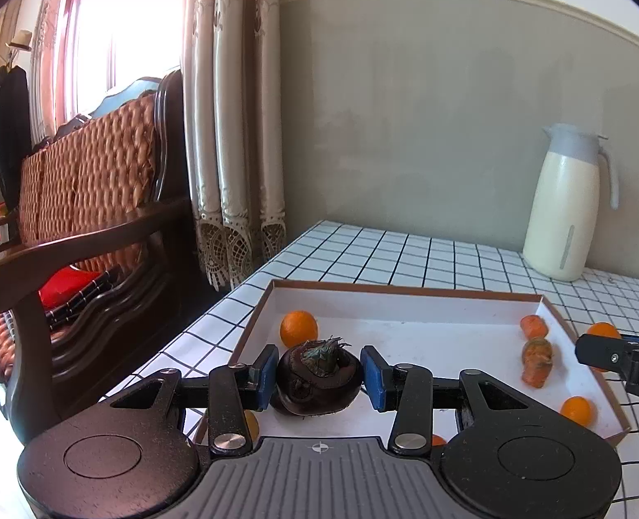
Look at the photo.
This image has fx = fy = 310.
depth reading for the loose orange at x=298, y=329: 27.8 cm
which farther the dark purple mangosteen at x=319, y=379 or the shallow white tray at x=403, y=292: The shallow white tray
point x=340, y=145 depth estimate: 61.4 cm
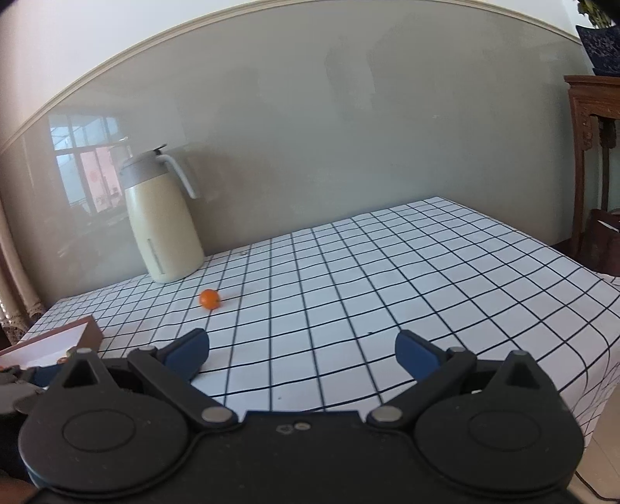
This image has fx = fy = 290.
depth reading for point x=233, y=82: 52.8 cm
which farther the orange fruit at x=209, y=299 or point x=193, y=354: The orange fruit at x=209, y=299
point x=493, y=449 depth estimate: 3.9 cm
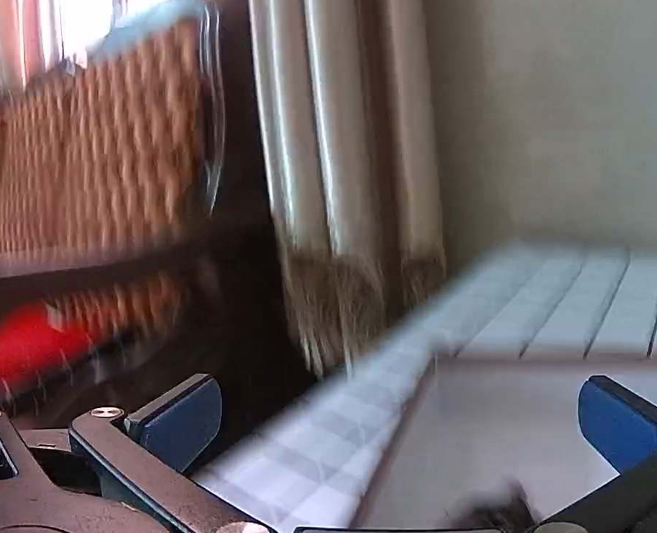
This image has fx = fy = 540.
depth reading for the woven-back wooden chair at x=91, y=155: 90.4 cm
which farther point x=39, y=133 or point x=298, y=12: Point x=39, y=133
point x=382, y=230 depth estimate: 62.4 cm
